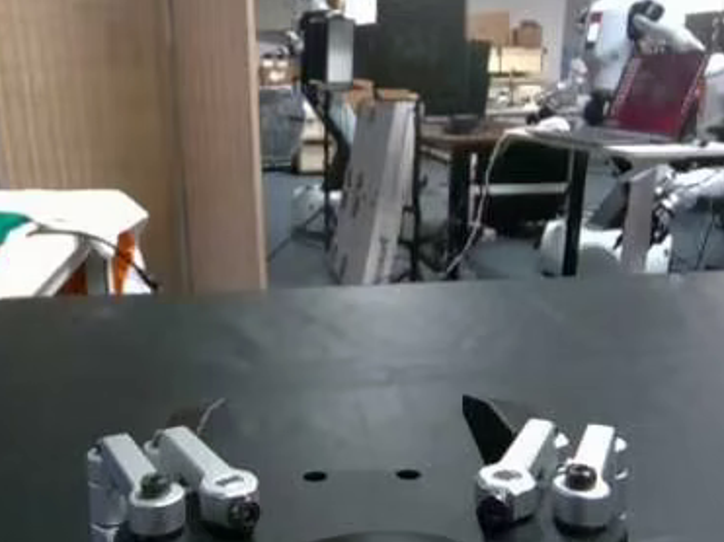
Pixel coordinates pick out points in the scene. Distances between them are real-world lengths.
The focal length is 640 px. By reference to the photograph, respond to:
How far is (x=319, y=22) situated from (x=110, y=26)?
1.52 meters

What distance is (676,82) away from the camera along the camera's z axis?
1.80 metres

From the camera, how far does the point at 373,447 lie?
1.209 ft

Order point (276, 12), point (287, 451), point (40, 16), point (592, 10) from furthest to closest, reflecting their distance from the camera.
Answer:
point (276, 12), point (592, 10), point (40, 16), point (287, 451)

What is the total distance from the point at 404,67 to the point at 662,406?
197.3 cm

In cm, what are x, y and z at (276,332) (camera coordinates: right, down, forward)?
(-7.1, 5.0, 52.0)

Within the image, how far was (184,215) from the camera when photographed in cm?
192.9

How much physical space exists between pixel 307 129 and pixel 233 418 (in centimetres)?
555.8

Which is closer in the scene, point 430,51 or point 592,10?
point 430,51

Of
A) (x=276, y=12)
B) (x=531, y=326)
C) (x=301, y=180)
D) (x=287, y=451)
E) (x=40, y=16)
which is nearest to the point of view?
(x=287, y=451)

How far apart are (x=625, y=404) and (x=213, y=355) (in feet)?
0.94

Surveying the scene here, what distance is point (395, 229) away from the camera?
2.63m

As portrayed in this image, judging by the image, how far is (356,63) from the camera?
2983mm

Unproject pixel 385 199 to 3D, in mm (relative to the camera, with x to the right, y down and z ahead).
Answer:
(89, -287, 2588)

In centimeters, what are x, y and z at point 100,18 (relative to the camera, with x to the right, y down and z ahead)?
(-68.2, -65.7, 161.2)

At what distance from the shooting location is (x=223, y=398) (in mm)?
417

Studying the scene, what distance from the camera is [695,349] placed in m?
0.50

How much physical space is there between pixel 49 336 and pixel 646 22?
281.8cm

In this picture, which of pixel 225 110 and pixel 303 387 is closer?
pixel 303 387

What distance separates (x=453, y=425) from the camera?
0.39 m

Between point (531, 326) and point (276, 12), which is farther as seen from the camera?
point (276, 12)

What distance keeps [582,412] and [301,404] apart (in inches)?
6.96

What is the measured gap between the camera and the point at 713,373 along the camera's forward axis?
0.46m
